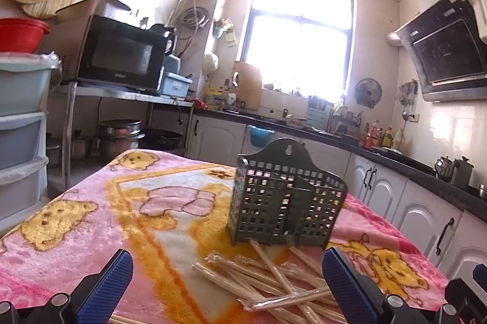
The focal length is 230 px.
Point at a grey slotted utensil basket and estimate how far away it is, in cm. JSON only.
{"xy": [283, 200], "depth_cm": 33.7}
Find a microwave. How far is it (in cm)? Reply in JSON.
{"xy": [98, 48], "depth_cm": 62.8}
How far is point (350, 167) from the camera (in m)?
1.51
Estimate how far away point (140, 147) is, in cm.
140.6
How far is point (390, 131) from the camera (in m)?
1.65
